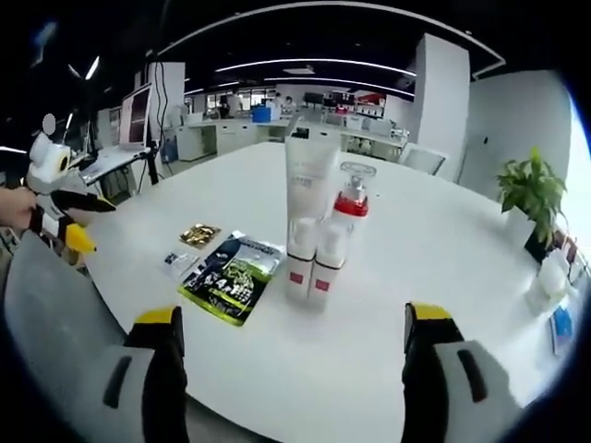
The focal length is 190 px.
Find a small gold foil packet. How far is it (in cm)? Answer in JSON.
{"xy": [198, 235], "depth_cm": 34.8}
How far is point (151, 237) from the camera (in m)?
0.330
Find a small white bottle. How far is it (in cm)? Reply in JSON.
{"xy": [302, 239], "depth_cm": 18.8}
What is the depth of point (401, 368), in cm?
15.1
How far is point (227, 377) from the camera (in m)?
0.147
